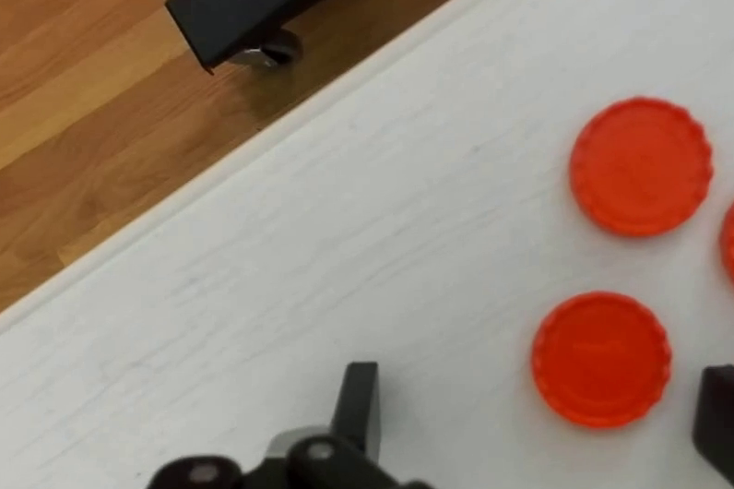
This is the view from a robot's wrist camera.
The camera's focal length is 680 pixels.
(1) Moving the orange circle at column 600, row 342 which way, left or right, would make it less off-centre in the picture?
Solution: left
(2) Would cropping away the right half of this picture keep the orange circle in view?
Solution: no
